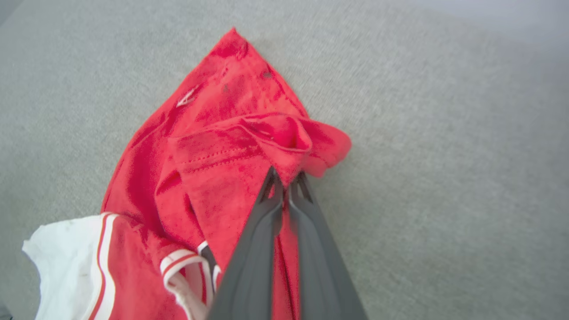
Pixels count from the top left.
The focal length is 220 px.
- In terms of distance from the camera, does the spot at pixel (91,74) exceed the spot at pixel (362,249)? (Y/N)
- Y
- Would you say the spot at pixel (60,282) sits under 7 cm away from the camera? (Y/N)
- N
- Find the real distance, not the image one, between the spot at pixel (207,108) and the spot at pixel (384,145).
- 14.0 cm
